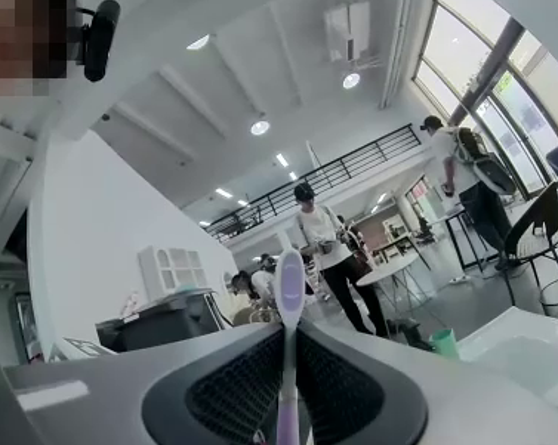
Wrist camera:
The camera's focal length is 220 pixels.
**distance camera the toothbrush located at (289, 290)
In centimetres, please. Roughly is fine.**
Around 11 centimetres

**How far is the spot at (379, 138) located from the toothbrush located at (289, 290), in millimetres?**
Around 7474 millimetres

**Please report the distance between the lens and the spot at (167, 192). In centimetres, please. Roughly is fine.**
Around 763 centimetres

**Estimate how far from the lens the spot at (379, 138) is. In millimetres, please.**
Around 6348 millimetres

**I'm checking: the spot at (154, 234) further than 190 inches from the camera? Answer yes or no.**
No

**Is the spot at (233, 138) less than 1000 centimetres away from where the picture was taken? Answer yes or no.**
Yes

